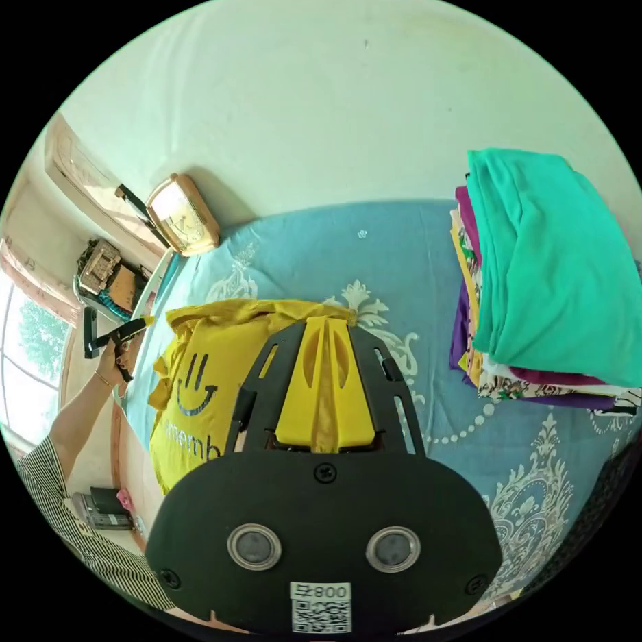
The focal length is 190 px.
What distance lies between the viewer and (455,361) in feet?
0.80

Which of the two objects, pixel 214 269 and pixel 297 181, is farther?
pixel 214 269

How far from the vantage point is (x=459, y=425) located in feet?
0.71

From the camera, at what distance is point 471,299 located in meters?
0.23

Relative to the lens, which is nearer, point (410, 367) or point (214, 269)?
point (410, 367)

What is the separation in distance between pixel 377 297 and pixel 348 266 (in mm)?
102

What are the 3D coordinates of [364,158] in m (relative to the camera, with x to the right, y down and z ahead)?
(0.107, -0.417, 0.387)

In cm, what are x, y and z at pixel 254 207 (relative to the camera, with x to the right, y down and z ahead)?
(-24.9, -42.4, 62.8)

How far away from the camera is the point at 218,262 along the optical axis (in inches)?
25.67

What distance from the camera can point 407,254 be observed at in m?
0.36

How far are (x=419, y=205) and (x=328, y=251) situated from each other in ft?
0.88

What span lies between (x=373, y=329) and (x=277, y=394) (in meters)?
0.28

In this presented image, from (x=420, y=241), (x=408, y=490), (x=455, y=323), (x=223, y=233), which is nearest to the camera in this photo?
(x=408, y=490)

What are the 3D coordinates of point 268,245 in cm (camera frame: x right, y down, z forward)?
(-16.2, -23.1, 55.5)

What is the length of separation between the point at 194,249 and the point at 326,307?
0.81m

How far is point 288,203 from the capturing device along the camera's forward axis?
576 millimetres

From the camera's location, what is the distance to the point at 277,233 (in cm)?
56.7

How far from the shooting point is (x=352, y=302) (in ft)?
1.21

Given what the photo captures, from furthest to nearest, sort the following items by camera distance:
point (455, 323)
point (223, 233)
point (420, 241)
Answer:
point (223, 233) → point (420, 241) → point (455, 323)

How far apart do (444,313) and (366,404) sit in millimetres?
300

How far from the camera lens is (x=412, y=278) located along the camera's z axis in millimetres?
339

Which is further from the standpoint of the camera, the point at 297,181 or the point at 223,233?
the point at 223,233

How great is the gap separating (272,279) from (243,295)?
0.10 m
